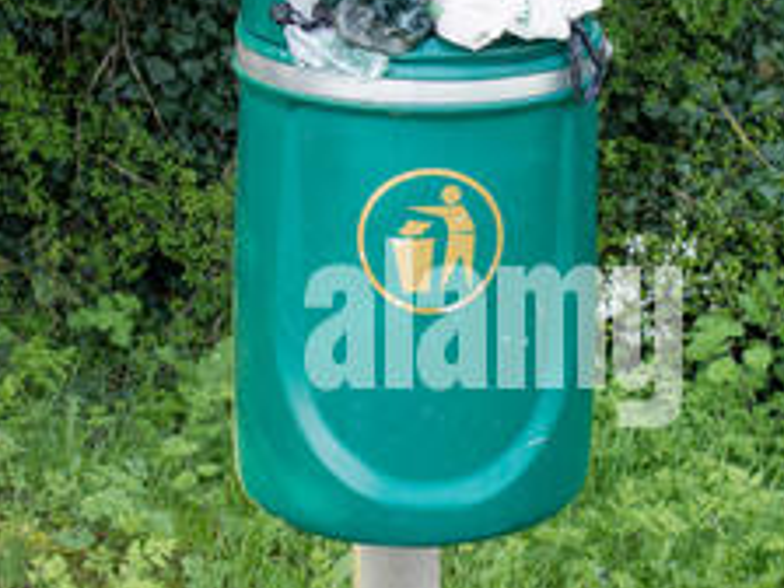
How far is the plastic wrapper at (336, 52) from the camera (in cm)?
242.2
